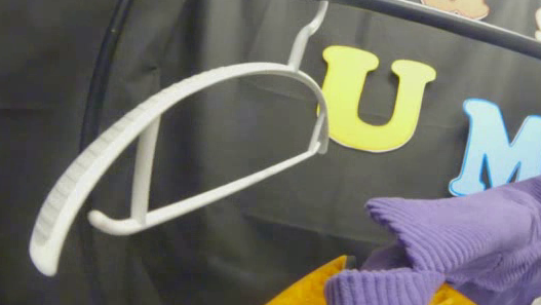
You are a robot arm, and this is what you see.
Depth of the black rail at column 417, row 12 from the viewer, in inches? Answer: ~9.3 in
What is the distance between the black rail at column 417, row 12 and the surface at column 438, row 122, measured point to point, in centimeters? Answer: ~72.8 cm
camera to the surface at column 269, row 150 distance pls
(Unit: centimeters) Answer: ~91.4 cm
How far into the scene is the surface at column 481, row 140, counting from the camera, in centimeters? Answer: ~83.6 cm
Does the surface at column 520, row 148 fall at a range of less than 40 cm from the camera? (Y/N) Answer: N
